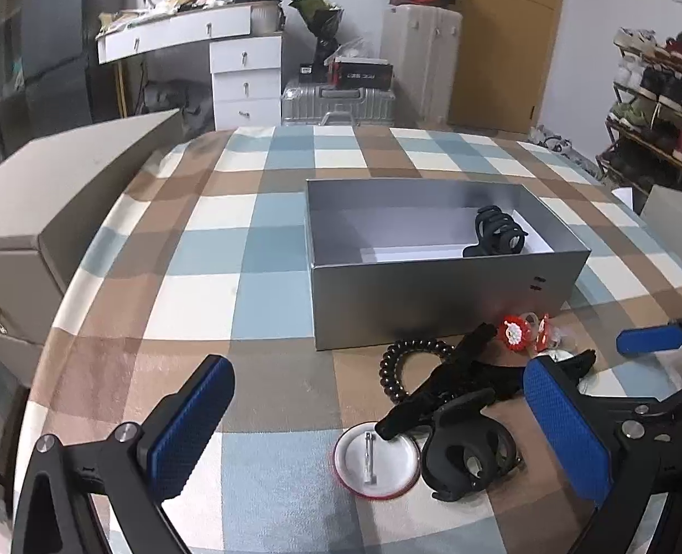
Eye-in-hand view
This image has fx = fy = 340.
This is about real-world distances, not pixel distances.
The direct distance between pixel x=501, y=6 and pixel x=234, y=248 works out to 2.292m.
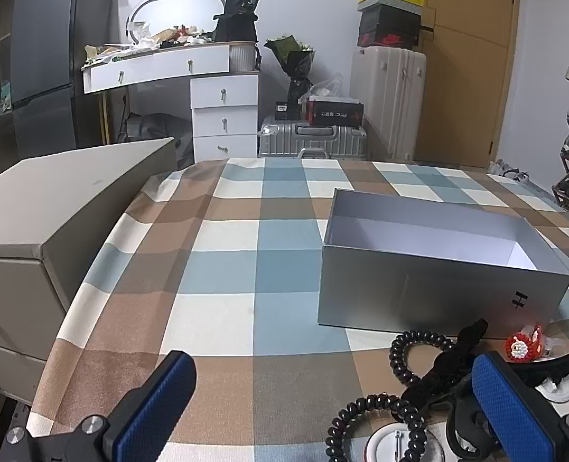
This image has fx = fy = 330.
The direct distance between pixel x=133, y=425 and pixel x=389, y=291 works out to 0.167m.
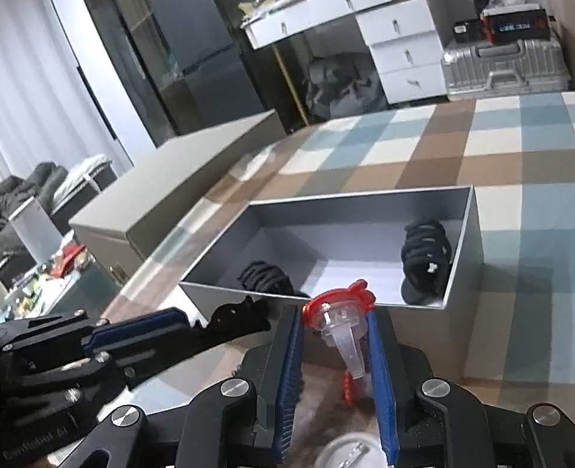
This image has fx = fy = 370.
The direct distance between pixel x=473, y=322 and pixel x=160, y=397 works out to 0.233m.
